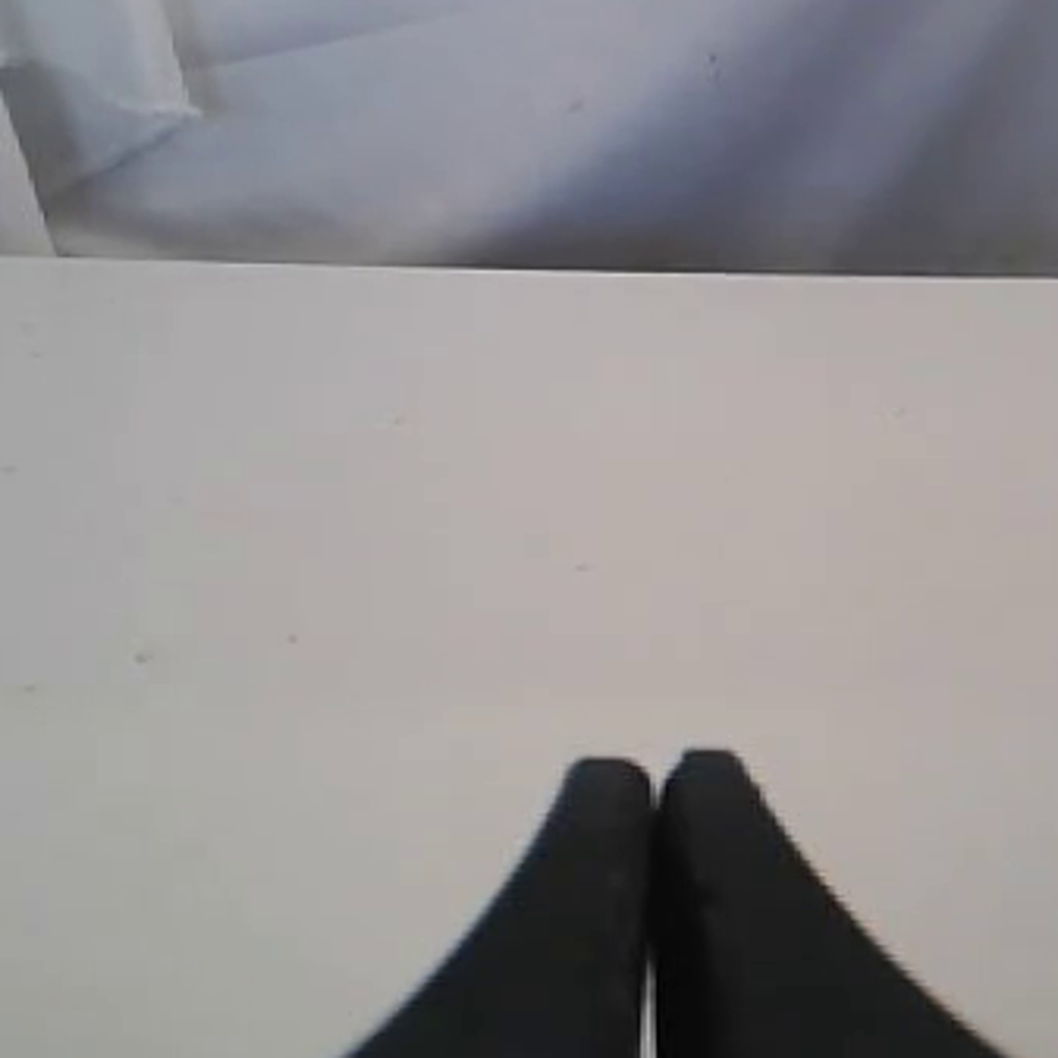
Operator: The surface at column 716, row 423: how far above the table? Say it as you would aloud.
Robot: zero millimetres
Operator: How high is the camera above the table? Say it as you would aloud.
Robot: two hundred seventy-three millimetres
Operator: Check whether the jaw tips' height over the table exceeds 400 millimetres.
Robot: no
